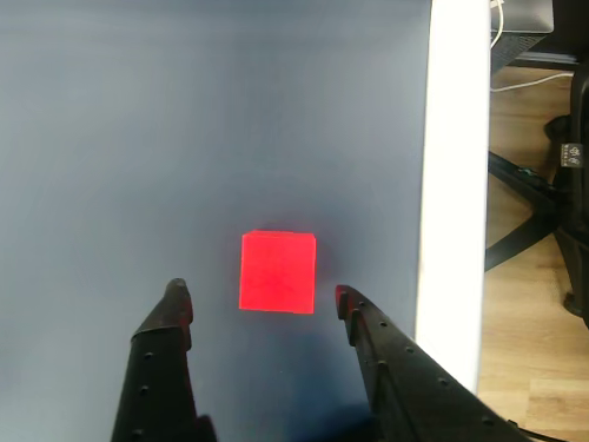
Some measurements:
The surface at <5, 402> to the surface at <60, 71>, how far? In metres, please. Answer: 0.220 m
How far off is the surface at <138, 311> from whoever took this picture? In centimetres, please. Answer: 18.5 cm
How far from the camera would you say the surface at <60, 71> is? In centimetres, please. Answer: 17.7 cm
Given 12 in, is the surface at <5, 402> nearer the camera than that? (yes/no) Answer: yes
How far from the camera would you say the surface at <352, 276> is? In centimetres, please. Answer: 18.4 cm
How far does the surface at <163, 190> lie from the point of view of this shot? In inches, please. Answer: 7.1 in
